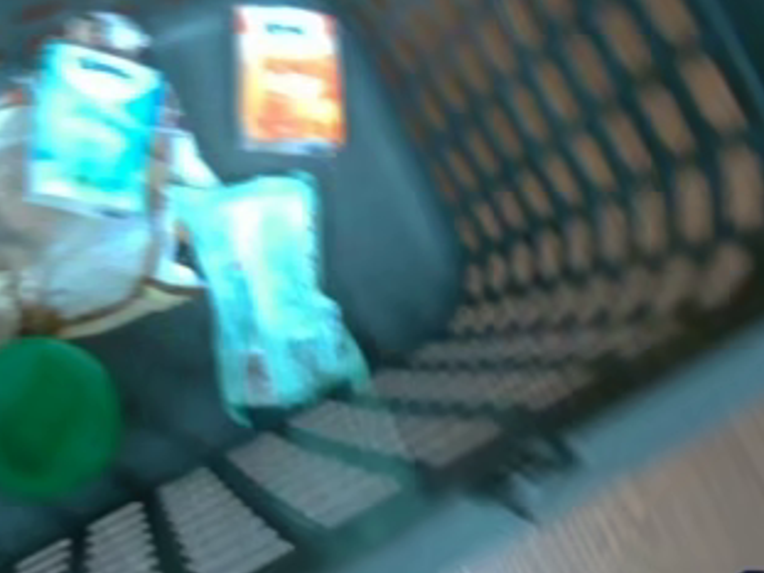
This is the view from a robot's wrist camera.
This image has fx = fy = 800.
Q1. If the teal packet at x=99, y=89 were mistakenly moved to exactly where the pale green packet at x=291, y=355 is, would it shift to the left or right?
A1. right

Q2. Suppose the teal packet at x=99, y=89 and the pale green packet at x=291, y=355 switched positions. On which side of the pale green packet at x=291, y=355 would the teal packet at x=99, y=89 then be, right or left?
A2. right

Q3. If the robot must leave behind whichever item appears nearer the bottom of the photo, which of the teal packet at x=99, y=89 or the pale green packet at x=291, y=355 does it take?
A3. the teal packet

